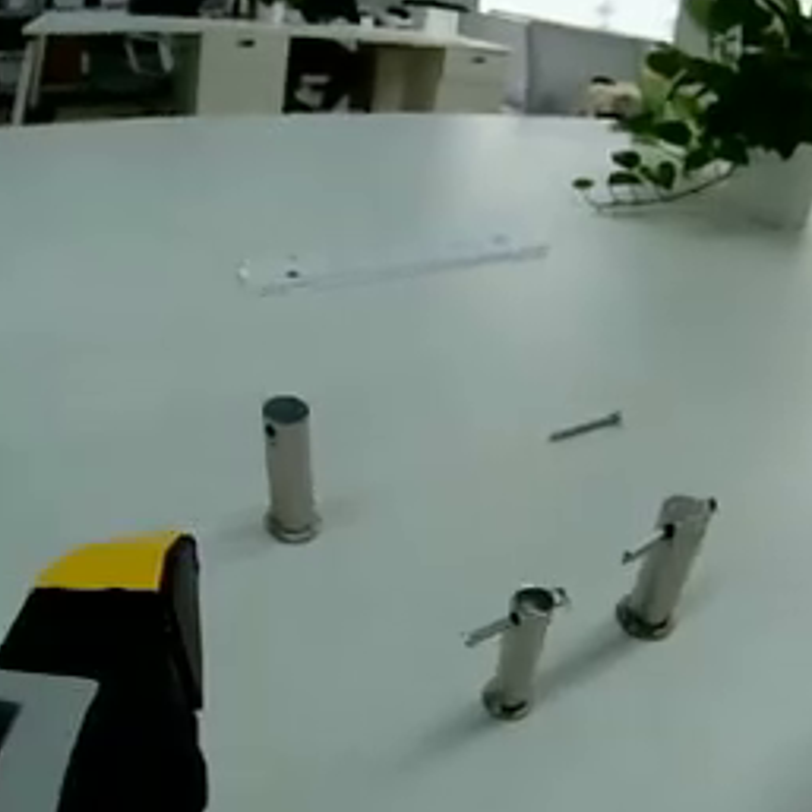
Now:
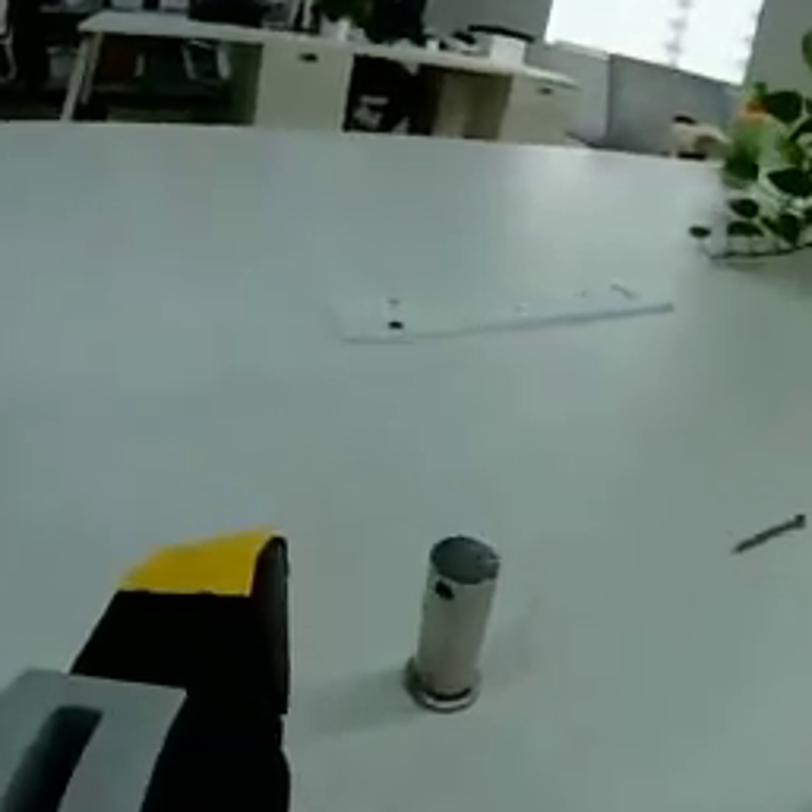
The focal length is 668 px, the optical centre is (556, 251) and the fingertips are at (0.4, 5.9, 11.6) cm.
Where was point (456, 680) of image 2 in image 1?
[299, 519]
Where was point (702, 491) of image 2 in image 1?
[543, 400]
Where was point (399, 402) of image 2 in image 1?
[293, 335]
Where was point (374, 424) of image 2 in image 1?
[271, 353]
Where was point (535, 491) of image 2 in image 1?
[392, 398]
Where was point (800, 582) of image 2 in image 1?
[610, 467]
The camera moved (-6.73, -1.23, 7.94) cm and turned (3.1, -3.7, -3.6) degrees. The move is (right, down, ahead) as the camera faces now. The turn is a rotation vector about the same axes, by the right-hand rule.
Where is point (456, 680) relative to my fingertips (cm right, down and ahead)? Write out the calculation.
In image 1: (299, 519)
Lens distortion: too large to triangulate
Estimated depth ≈ 17.4 cm
Right of the camera ≈ -3.1 cm
Down from the camera ≈ 13.3 cm
Offset = (right, down, depth) − fingertips = (-3.1, 13.3, 17.4) − (0.4, 5.9, 11.6) = (-3.5, 7.4, 5.8) cm
Between the fingers? no
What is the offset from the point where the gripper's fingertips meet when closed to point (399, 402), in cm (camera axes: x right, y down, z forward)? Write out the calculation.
In image 1: (293, 335)
Lens distortion: too large to triangulate
Estimated depth ≈ 34.0 cm
Right of the camera ≈ -8.3 cm
Down from the camera ≈ 8.0 cm
Offset = (right, down, depth) − fingertips = (-8.3, 8.0, 34.0) − (0.4, 5.9, 11.6) = (-8.7, 2.1, 22.4) cm
Between the fingers? no
